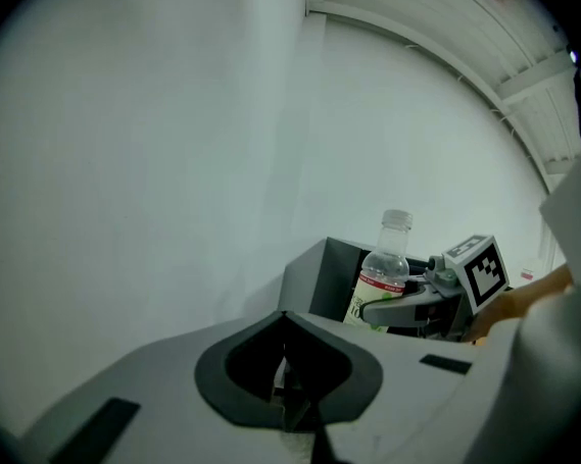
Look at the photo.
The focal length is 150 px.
Do you see a bottle anywhere? Yes.
From this vantage point, how far off is pixel (286, 186)? 65.4 centimeters.
camera to pixel (340, 125) distance pls 69.1 centimeters.
